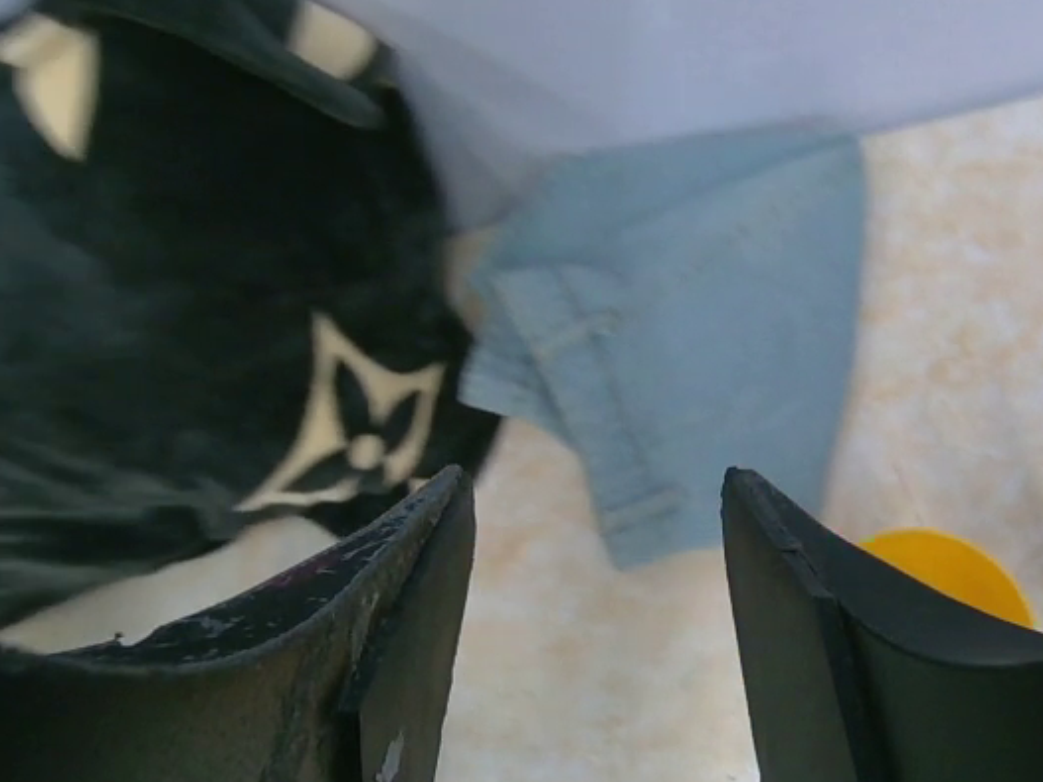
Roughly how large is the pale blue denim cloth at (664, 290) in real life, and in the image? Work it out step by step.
Real span ~ 28.5 cm
Endpoints: (641, 563), (677, 141)
Apparent span = sqrt((677 - 641)**2 + (563 - 141)**2) = 424 px
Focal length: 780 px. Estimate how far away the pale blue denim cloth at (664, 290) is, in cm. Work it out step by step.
Depth = focal length * real span / apparent span = 780 * 28.5 / 424 = 52.4 cm
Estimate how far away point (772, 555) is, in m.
0.103
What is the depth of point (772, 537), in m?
0.105
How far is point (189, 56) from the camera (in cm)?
36.5
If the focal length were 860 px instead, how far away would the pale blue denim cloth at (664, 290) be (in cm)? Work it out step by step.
Depth = focal length * real span / apparent span = 860 * 28.5 / 424 = 57.8 cm
